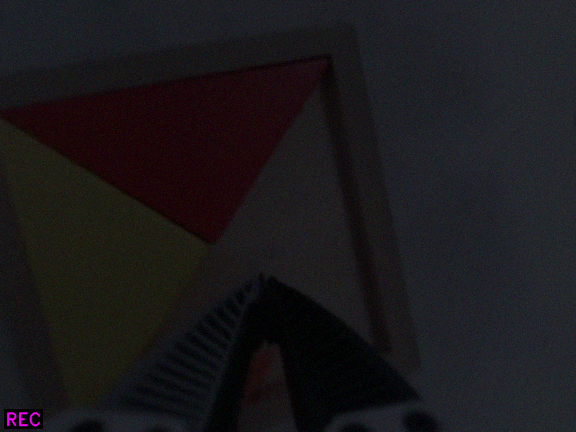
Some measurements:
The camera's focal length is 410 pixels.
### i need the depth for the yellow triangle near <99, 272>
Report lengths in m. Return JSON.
{"estimate_m": 0.114}

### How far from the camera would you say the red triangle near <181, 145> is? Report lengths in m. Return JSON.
{"estimate_m": 0.119}

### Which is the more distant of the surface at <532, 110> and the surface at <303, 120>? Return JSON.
{"estimate": "surface at <532, 110>"}

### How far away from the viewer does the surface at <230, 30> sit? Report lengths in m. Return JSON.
{"estimate_m": 0.130}

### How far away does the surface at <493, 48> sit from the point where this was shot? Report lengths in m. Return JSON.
{"estimate_m": 0.151}

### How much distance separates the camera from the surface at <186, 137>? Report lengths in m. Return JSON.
{"estimate_m": 0.119}

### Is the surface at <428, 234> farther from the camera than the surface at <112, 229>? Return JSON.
{"estimate": true}

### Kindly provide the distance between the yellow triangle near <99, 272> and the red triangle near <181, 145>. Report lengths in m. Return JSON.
{"estimate_m": 0.042}

